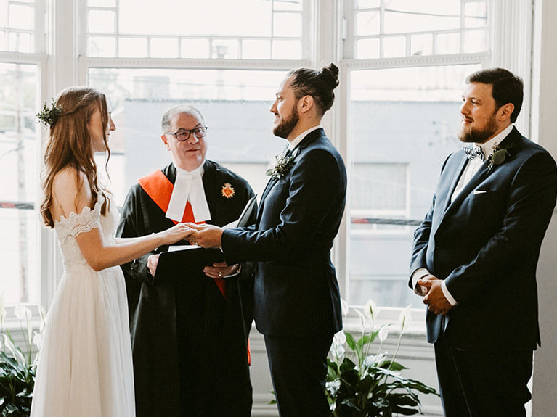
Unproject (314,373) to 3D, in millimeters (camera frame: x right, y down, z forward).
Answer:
(130, 594, 3220)

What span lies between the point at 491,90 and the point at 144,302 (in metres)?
1.66

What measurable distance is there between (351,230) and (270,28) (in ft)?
3.73

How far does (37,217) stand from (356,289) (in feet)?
5.57

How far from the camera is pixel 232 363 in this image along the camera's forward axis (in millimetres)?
3843

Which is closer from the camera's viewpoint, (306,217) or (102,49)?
(306,217)

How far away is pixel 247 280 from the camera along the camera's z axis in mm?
3727

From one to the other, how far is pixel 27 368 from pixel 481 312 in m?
2.07

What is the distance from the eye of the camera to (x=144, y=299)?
3.84m

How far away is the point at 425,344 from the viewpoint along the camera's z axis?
4.47 meters

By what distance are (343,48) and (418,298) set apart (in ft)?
4.43

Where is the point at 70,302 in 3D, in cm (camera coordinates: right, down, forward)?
(-73, 33, 307)

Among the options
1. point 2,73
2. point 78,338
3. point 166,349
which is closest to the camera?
point 78,338

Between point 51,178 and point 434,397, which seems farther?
point 434,397

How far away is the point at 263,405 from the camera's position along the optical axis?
15.0 ft

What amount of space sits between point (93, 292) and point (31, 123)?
5.72 ft

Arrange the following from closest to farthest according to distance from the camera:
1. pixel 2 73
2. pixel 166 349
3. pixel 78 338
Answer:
1. pixel 78 338
2. pixel 166 349
3. pixel 2 73

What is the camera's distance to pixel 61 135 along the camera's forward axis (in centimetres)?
311

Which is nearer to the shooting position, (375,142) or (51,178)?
(51,178)

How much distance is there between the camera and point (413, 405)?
13.6 feet

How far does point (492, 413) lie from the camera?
10.4 ft

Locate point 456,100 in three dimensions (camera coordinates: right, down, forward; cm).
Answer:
(88, -54, 460)

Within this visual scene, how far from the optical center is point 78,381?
302 centimetres
